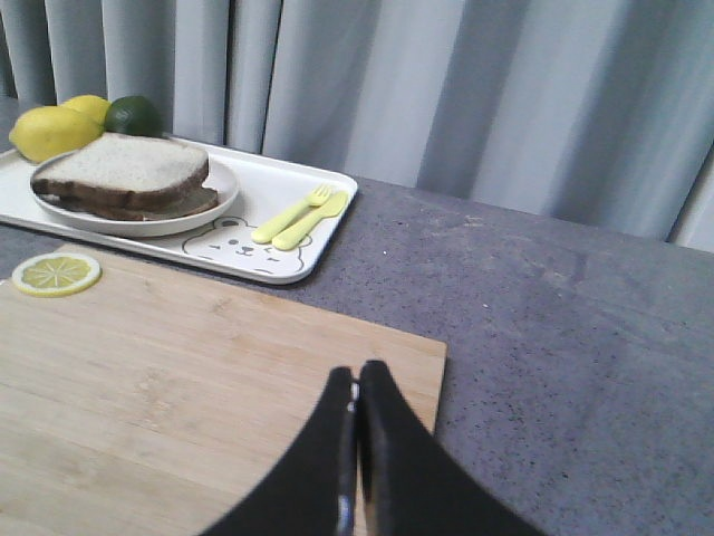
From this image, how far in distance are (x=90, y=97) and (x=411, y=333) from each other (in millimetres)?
505

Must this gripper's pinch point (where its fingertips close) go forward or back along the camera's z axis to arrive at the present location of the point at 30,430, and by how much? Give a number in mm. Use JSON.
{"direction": "forward", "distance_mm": 188}

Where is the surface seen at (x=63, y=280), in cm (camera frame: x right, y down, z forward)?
(-21.8, 1.9, 41.5)

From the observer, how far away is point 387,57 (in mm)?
697

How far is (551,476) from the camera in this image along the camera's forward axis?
0.346 metres

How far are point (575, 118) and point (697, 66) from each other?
13.7cm

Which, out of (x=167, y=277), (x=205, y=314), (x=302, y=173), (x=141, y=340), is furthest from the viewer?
(x=302, y=173)

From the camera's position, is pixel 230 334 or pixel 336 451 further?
pixel 230 334

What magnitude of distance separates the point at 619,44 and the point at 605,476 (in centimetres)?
48.7

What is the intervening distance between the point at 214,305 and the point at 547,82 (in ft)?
1.588

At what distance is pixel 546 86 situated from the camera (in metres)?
0.666

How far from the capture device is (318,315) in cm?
42.7

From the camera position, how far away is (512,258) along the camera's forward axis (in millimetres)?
594

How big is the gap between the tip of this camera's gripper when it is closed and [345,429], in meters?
0.031

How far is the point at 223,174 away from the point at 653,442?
489 mm

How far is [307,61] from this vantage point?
0.704 metres

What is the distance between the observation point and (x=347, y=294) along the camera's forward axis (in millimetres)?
491

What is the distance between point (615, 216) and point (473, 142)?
0.212 metres

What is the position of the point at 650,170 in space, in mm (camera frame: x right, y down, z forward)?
(371, -106, 691)

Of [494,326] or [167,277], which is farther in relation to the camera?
[494,326]

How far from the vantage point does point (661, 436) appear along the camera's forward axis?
1.278 ft

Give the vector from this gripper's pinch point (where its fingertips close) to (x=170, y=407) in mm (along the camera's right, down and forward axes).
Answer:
(-112, 59, 213)

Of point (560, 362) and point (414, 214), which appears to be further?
point (414, 214)

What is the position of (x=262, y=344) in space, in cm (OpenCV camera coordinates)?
(-6.4, 6.3, 38.8)

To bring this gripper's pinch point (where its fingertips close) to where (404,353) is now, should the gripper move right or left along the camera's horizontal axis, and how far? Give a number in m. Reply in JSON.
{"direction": "right", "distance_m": 0.034}

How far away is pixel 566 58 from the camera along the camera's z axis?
25.36 inches

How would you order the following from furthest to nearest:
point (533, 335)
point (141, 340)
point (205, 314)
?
point (533, 335) > point (205, 314) > point (141, 340)
